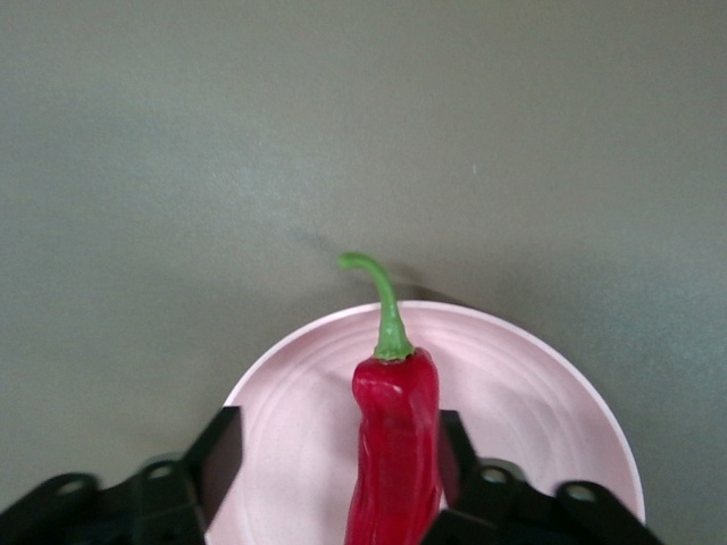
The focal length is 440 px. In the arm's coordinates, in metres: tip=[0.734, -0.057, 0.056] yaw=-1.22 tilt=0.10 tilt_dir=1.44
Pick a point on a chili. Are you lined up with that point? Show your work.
Chili: at (394, 444)
Going straight down, the gripper lands at: (355, 401)
Error right in the image ≈ 0.021 m
Error up in the image ≈ -0.004 m
Image right, in the arm's axes = (cos(yaw), sin(yaw)) = (cos(-1.22), sin(-1.22)) = (0.344, -0.939)
Image up, in the arm's axes = (-sin(yaw), cos(yaw)) = (0.939, 0.344)
Move = error right * image right + error up * image up = 0.021 * (0.344, -0.939) + (-0.004) * (0.939, 0.344) = (0.003, -0.021) m
Goal = tip + move = (0.734, -0.057) + (0.003, -0.021) = (0.737, -0.078) m
Length of the move = sqrt(0.003^2 + (-0.021)^2) = 0.021 m
Lined up (within 0.02 m)? 0.021 >= 0.02, so no
